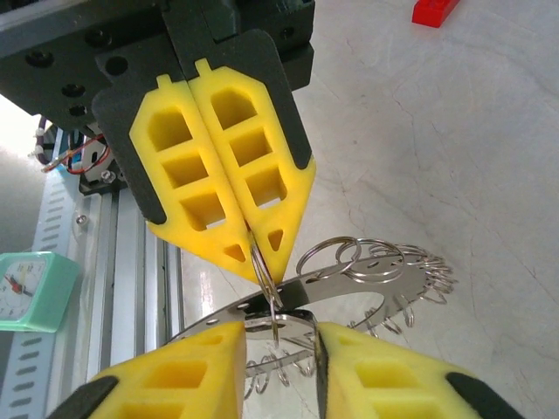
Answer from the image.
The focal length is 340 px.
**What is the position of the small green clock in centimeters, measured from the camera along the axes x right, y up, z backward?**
[-19.1, -5.5, -27.4]

